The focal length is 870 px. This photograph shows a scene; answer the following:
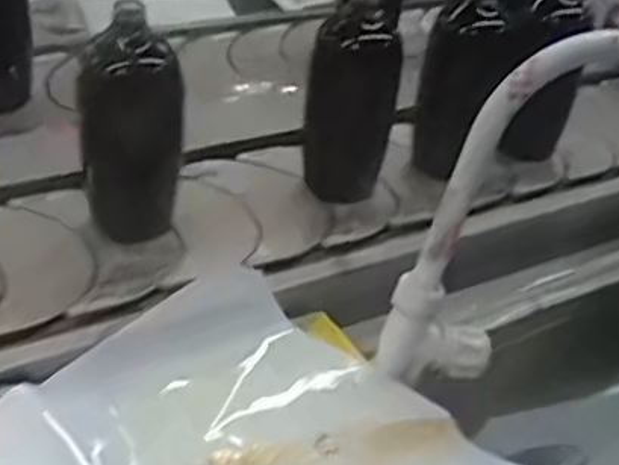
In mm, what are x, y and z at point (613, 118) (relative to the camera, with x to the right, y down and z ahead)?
(367, -137, 1050)

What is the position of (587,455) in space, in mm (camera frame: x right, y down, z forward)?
(242, 194, 758)

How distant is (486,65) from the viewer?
0.824 m

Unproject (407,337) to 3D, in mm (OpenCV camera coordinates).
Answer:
(73, 77, 648)

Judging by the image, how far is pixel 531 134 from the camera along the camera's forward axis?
36.34 inches

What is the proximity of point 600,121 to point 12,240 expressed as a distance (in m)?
0.708

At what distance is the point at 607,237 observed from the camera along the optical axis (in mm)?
937

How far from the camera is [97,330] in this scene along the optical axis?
0.660m

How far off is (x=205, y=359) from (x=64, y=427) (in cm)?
11.2

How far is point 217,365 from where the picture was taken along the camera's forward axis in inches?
26.28

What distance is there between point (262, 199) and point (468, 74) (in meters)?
0.230

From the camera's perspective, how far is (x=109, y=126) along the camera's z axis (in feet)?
2.339

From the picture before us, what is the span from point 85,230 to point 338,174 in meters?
0.243

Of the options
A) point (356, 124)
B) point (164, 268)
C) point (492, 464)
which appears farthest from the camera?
point (356, 124)

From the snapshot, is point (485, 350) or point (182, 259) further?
point (182, 259)

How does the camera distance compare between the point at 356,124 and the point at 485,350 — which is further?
the point at 356,124

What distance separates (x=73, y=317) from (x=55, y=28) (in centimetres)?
60.7

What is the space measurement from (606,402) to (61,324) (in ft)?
1.588

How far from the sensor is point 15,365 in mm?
630

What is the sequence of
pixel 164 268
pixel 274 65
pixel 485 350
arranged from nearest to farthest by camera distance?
pixel 485 350 < pixel 164 268 < pixel 274 65

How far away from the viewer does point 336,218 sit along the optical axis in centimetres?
80.1

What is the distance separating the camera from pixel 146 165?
73.8 centimetres

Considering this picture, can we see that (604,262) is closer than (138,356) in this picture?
No
